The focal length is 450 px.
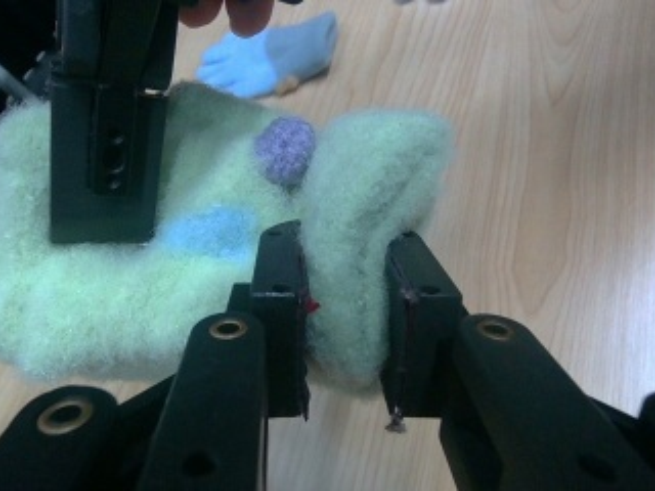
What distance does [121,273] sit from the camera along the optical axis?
0.331 ft

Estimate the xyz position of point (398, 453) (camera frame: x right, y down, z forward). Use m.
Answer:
(0.031, 0.093, 0.202)

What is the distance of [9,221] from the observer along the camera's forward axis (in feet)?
0.340

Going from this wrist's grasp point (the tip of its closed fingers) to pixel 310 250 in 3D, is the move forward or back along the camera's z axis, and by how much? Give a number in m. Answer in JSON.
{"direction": "back", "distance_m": 0.024}

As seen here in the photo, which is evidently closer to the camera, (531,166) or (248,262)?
(248,262)

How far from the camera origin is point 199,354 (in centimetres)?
6.0

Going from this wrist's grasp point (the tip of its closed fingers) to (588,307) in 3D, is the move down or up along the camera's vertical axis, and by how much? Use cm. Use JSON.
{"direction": "down", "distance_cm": 2.0}

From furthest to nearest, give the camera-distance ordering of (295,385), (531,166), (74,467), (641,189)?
(531,166) → (641,189) → (295,385) → (74,467)

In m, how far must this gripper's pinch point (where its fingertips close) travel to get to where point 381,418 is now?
0.124

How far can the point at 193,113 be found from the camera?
0.346 feet

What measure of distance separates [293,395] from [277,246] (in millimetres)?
29

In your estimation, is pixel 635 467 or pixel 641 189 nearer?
pixel 635 467

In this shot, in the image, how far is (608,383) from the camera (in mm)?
190

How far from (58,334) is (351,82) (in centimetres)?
27.3

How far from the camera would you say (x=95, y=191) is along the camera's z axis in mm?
100

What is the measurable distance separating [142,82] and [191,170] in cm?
2.1

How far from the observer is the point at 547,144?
25.0cm

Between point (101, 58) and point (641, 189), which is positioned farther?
point (641, 189)

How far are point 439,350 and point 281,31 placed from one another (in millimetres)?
345

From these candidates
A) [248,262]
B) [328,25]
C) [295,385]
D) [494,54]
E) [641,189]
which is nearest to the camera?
[295,385]

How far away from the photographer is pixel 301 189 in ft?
0.326

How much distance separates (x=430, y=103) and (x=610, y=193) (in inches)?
4.59

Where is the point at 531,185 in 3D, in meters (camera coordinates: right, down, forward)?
(0.107, -0.032, 0.243)

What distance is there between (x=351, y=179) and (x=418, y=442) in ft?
0.511

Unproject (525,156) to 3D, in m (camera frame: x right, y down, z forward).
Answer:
(0.108, -0.049, 0.251)

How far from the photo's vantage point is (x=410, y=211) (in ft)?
0.303

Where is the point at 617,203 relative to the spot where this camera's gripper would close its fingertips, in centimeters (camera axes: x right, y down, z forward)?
(13.8, -2.8, 11.0)
